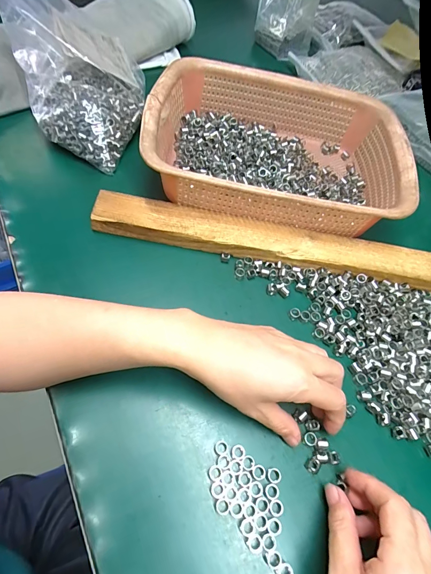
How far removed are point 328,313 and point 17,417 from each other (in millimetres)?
984

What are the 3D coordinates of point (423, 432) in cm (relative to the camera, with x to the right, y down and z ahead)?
(18.0, 12.7, 28.3)

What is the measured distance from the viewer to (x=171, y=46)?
54.0 cm

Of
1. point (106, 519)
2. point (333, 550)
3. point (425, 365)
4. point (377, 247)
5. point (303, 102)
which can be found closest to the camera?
point (333, 550)

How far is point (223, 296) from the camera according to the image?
0.340m

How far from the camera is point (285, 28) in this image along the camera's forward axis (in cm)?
54.0

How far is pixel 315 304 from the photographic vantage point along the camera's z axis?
336 millimetres

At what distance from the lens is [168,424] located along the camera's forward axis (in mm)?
271

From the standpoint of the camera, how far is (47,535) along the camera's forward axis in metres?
0.318

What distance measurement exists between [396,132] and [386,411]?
1.034ft

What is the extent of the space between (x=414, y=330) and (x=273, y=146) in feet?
0.931

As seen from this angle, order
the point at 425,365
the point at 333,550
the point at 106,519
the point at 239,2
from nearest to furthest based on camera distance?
the point at 333,550
the point at 106,519
the point at 425,365
the point at 239,2

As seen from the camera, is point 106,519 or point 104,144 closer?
point 106,519

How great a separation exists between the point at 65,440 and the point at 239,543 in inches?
5.99

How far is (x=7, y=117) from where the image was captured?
1.437ft

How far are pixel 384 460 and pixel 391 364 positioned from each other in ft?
0.277

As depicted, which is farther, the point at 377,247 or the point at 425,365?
the point at 377,247

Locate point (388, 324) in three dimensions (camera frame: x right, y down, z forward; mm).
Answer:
(174, 38, 327)

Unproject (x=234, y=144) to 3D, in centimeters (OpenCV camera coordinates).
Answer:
(2.5, -18.5, 42.3)

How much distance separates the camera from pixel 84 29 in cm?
44.8

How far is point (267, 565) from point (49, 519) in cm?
22.7

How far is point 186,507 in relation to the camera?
244 mm

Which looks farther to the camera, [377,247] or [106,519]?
[377,247]
